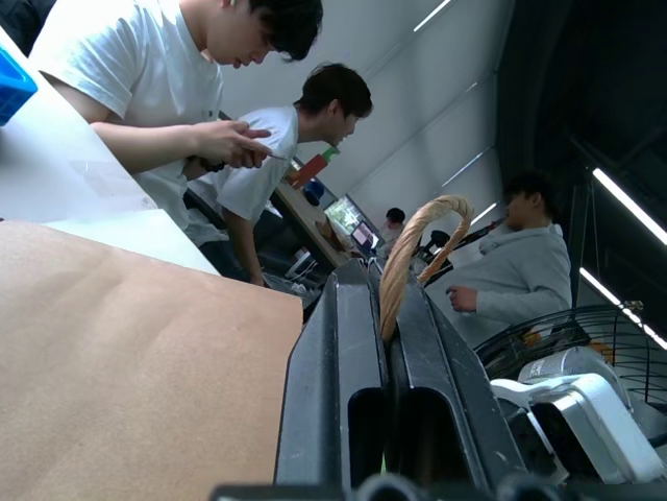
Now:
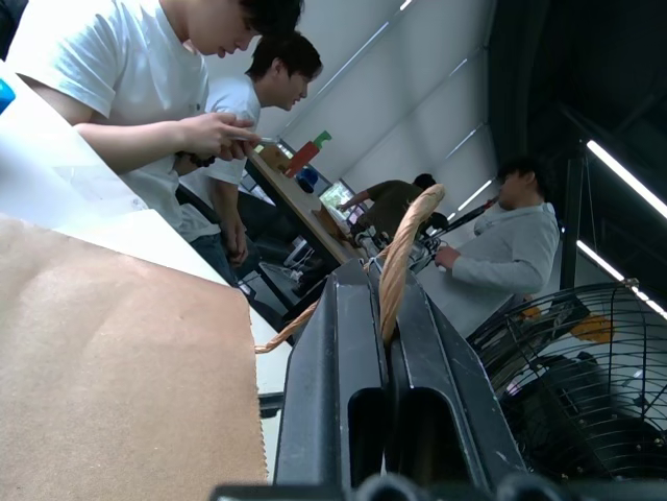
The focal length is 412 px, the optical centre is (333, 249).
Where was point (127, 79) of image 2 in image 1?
[144, 83]
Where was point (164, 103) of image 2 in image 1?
[178, 108]
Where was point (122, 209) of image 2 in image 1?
[131, 207]
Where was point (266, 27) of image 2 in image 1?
[281, 44]
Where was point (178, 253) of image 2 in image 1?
[187, 256]
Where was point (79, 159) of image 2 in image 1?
[94, 155]
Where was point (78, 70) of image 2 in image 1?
[98, 71]
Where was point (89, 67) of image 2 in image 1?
[108, 68]
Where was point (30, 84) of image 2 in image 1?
[51, 81]
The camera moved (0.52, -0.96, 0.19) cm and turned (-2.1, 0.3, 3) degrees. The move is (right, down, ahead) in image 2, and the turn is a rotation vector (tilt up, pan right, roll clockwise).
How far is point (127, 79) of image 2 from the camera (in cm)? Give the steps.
Match in image 1: (144, 83)
Lens distortion: small
With the camera's turn undone = (144, 83) rotated by (2.1, -0.3, -3) degrees = (129, 75)
Parallax in y = 75 - 79 = -4 px, too small to triangulate
Depth by eye: about 76.1 cm
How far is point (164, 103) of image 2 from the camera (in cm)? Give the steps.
Match in image 1: (178, 108)
Lens distortion: small
With the camera's turn undone = (178, 108) rotated by (2.1, -0.3, -3) degrees = (166, 99)
Parallax in y = 99 - 103 = -4 px, too small to triangulate
Depth by eye: about 84.3 cm
